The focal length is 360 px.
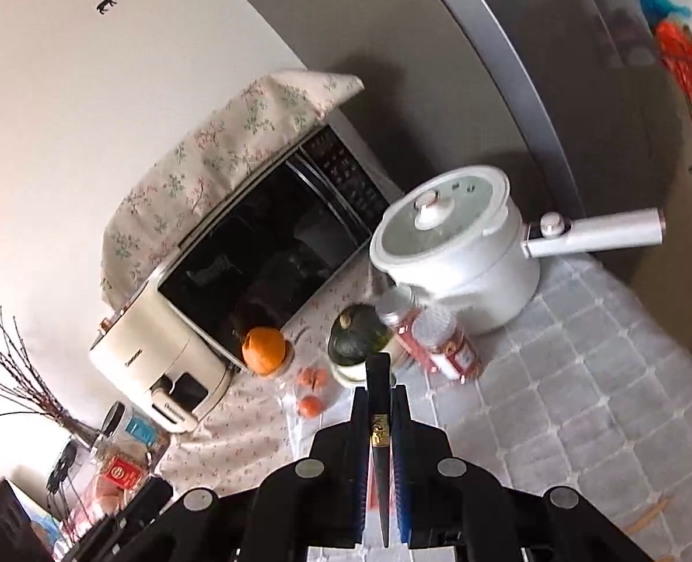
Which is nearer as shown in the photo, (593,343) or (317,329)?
(593,343)

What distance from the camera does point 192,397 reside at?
2.319 feet

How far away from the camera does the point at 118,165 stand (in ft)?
2.60

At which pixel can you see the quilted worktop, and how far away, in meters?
(591, 403), 0.335 meters

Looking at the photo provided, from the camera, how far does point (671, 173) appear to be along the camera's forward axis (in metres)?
0.75

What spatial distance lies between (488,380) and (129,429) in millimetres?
773

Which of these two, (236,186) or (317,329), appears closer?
(236,186)

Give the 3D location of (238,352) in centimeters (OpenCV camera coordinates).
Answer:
(-21.4, 13.7, 68.0)

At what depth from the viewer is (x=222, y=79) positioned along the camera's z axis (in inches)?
32.69

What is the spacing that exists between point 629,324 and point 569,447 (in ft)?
0.60

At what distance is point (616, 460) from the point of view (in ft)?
0.88

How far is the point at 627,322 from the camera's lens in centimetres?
36.4

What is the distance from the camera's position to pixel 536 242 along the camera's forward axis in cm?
44.3

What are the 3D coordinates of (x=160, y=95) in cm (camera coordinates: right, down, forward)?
(-50.6, -50.3, 78.2)

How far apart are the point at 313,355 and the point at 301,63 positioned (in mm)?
791

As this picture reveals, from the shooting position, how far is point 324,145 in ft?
2.15

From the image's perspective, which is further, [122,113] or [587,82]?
[122,113]

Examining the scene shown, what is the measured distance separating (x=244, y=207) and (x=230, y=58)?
1.766 feet
